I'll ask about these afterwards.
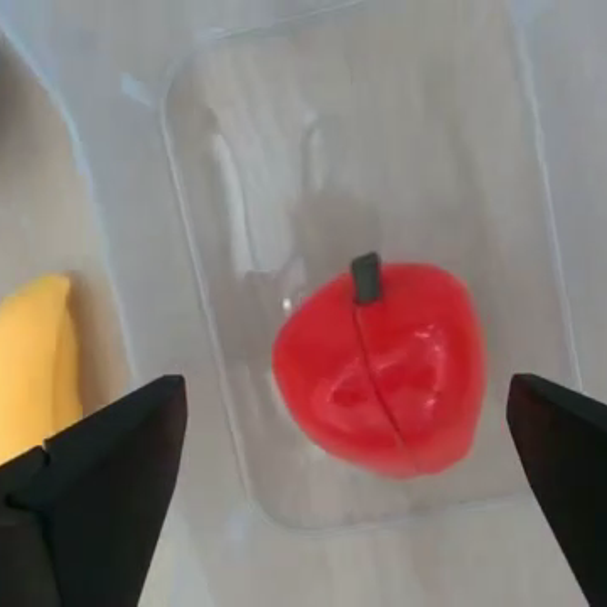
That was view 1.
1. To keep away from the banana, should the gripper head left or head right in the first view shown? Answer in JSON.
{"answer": "right"}
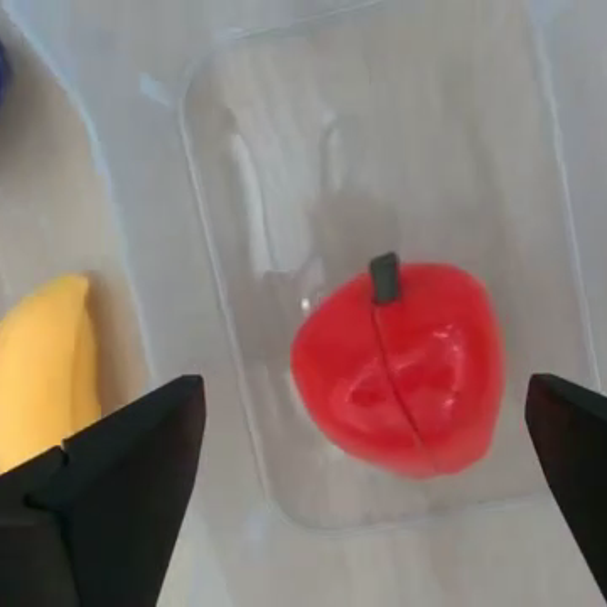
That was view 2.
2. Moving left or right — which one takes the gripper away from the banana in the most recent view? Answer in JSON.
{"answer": "right"}
